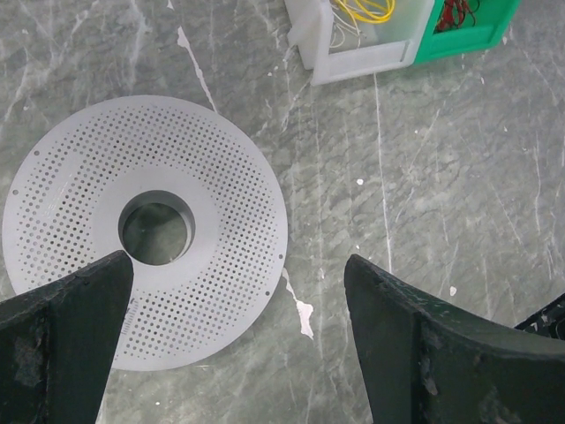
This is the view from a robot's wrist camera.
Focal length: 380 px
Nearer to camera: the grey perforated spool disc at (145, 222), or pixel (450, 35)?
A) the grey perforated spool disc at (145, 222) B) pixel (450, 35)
A
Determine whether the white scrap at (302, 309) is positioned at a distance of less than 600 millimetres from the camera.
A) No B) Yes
B
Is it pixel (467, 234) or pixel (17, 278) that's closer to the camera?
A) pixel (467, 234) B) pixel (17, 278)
B
